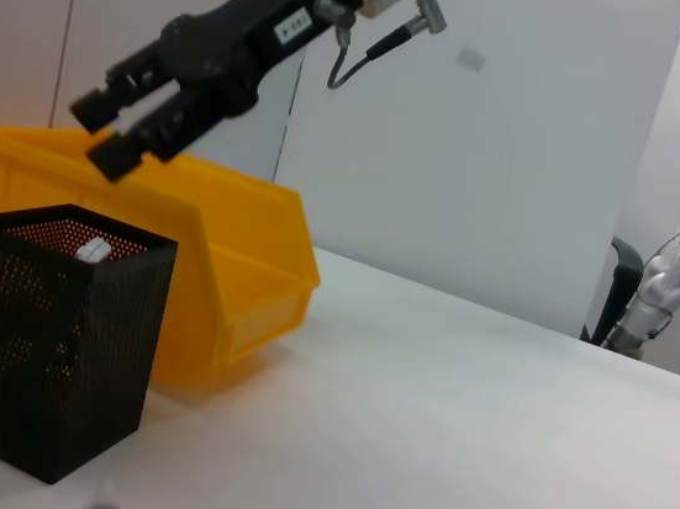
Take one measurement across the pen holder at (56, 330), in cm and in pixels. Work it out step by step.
Real size: about 13.7 cm
Opposite edges: (24, 470), (79, 207)
Apparent size = sqrt((79 - 24)^2 + (470 - 207)^2) = 269 px
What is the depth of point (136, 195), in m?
0.458
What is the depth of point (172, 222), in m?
0.450
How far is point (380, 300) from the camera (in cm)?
77.1
